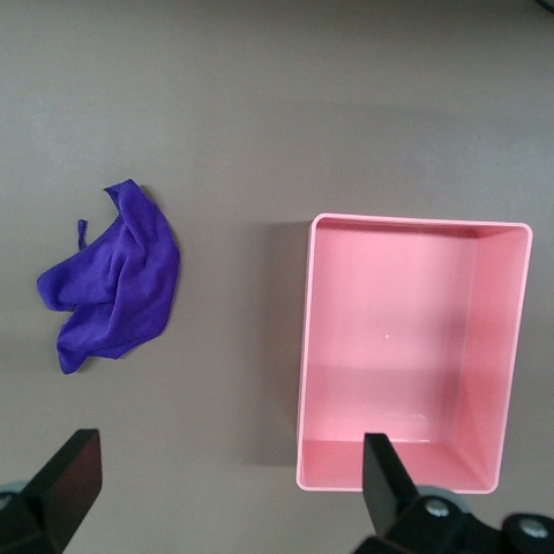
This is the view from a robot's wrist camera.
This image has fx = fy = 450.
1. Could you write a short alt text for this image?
Overhead view of a purple cloth beside a pink bin on a grey surface.
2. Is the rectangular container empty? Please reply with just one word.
Yes
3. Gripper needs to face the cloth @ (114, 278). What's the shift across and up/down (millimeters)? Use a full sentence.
The lateral and vertical move bringing the gripper in line with the cloth @ (114, 278) is 168 mm to the left and 16 mm up.
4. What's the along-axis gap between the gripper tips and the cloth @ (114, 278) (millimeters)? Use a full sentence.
Ignoring sideways offset, the cloth @ (114, 278) is ahead of the fingertips along the gripper's pointing direction by 382 mm.
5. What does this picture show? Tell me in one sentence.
A crumpled purple cloth and an empty pink bin lie on a plain grey surface, with dark gripper fingers reaching in from the bottom edge.
